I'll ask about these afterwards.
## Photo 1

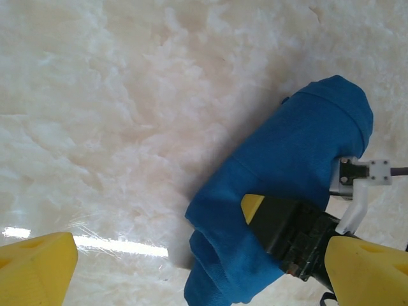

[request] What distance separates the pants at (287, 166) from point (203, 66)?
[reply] Around 15.0 cm.
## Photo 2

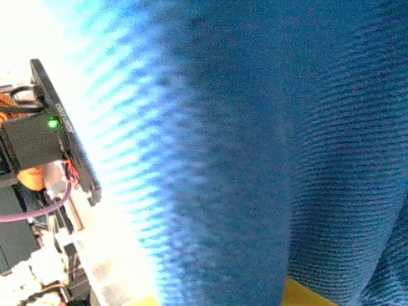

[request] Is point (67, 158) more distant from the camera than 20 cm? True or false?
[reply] true
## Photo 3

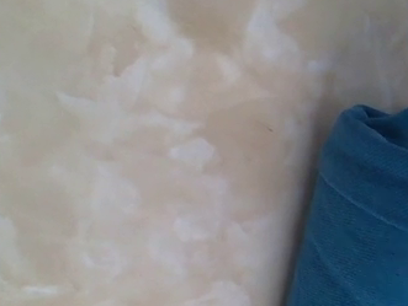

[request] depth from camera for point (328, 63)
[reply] 24.1 cm.
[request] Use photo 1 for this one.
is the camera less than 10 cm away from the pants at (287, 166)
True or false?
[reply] false
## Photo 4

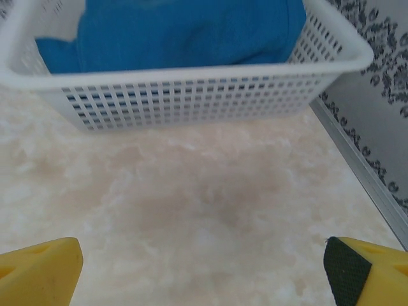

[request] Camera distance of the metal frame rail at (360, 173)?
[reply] The camera is 31.0 cm from the metal frame rail at (360, 173).
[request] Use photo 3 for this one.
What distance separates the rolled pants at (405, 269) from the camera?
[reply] I'd say 18.7 cm.
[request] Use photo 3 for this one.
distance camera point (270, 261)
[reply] 24.7 cm, roughly.
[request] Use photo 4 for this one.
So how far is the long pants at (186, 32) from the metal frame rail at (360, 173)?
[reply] approx 26.5 cm
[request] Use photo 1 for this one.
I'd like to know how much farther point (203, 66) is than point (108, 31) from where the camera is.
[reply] Around 4.2 cm deeper.
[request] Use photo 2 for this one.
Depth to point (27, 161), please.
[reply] I'd say 39.5 cm.
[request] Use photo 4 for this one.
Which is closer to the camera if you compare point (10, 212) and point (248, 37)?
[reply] Point (10, 212) is closer.
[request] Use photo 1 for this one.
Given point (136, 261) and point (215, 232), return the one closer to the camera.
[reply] The closer one is point (215, 232).
